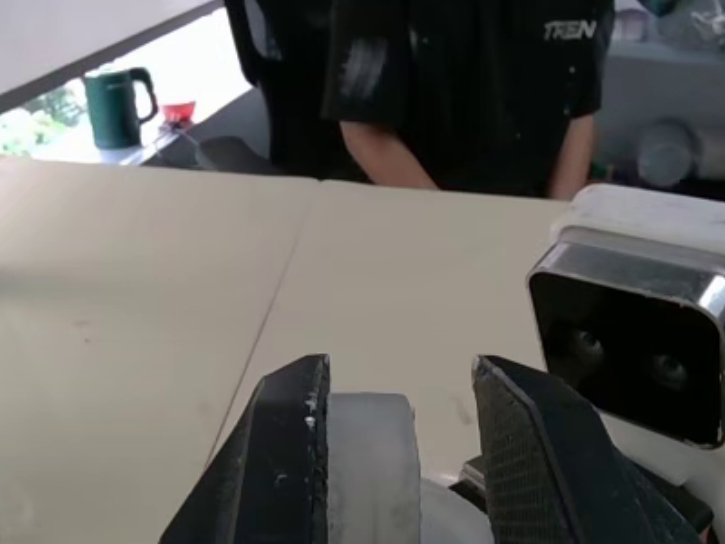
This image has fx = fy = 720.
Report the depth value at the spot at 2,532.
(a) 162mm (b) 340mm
(b) 340mm
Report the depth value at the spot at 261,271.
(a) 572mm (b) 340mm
(a) 572mm
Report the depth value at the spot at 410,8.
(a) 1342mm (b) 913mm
(b) 913mm
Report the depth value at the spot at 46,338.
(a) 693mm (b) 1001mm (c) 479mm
(c) 479mm
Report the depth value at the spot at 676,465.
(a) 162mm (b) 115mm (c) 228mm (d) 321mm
(a) 162mm
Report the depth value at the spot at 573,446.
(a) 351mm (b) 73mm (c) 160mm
(b) 73mm
